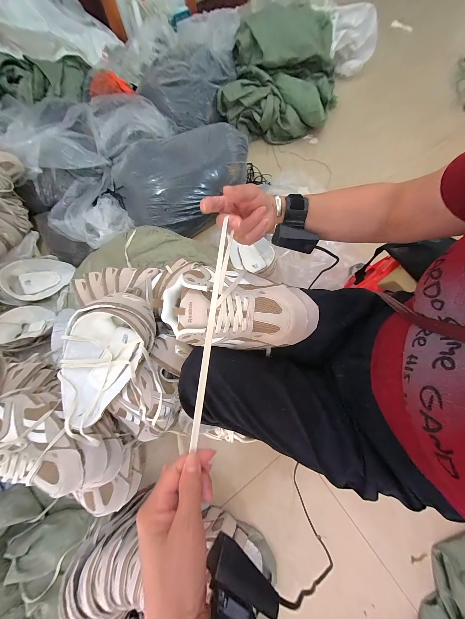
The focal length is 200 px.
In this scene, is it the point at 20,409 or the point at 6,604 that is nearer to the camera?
the point at 20,409

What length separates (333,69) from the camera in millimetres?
1080

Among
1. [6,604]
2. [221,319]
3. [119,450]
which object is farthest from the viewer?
[6,604]

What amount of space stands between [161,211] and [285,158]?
68.9 cm

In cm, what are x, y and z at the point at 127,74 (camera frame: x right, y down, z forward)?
(-58.2, -130.3, 109.6)

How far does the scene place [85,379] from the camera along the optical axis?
422 millimetres

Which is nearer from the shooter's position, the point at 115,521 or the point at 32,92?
the point at 115,521

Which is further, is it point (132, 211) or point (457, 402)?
point (132, 211)

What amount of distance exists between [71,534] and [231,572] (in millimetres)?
751

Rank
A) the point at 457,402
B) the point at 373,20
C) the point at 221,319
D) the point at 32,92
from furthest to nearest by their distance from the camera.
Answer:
the point at 373,20 → the point at 32,92 → the point at 221,319 → the point at 457,402

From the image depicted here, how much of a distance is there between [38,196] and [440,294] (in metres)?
1.26

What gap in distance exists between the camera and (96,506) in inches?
17.62

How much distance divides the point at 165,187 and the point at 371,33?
173.0 centimetres

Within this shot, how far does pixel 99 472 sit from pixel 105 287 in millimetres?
406

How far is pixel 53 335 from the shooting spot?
0.62 metres

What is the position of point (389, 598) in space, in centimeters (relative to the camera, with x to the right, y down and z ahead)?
(41.9, 77.5, 53.1)

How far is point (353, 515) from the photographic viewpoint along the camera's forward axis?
0.60 meters

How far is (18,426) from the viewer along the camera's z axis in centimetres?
36.9

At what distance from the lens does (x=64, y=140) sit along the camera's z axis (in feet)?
2.62

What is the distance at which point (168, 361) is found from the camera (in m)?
0.43

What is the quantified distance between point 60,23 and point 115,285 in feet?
5.01

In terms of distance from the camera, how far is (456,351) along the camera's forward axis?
0.549 ft

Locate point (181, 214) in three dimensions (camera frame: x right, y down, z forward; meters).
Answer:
(-0.204, -0.384, 0.799)
